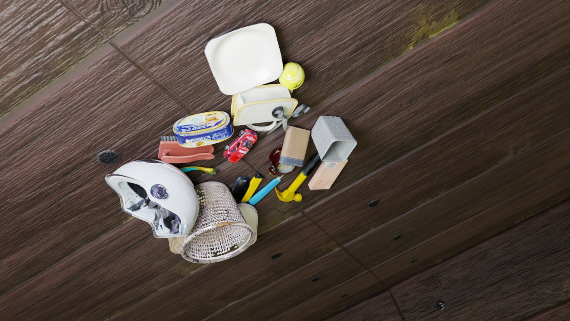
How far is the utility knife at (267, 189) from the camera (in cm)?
140.5
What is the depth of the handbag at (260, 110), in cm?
108.6
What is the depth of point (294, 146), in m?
1.20
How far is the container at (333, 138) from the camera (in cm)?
121.5
